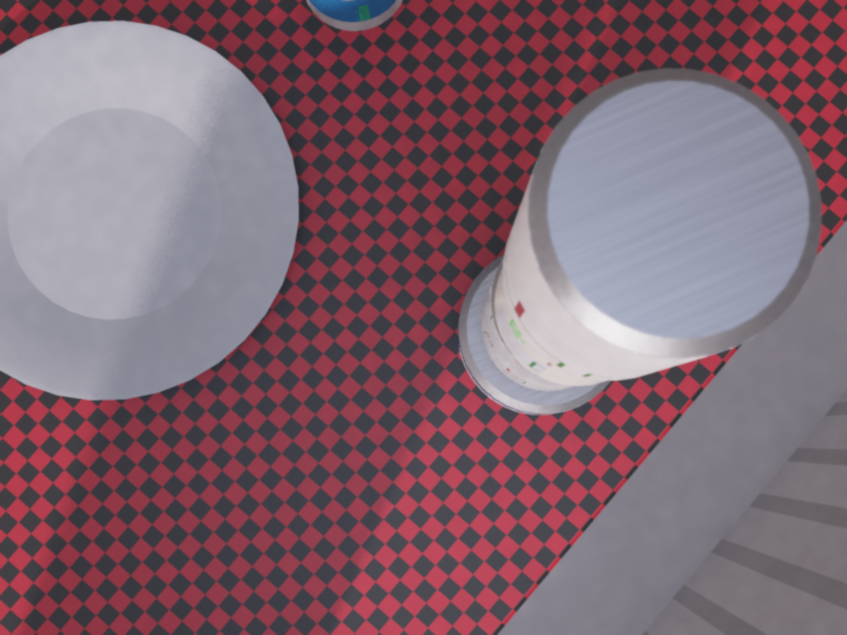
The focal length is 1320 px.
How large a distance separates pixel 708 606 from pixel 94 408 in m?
0.65

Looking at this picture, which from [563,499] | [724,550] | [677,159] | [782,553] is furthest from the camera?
[724,550]

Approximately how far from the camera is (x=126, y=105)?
2.299 feet

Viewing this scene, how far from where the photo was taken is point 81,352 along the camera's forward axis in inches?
26.85

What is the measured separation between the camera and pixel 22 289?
0.69 meters

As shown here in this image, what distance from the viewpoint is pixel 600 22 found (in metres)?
0.71

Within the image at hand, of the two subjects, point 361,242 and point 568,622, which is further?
point 568,622

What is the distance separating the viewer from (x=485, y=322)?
1.971 ft

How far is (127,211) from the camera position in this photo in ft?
2.28

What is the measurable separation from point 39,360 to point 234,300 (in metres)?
0.10

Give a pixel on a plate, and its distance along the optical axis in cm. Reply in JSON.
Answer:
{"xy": [135, 209], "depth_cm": 69.6}

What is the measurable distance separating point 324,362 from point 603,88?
411 millimetres

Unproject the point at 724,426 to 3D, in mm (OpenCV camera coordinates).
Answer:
(296, 107, 1295)

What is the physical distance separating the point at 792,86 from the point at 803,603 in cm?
41.0

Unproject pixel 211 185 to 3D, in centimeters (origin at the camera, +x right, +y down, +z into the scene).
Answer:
(-11.2, -7.0, 69.7)

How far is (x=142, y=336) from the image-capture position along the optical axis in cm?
68.5

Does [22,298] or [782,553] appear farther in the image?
[782,553]

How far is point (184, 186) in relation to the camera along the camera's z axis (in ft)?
2.29
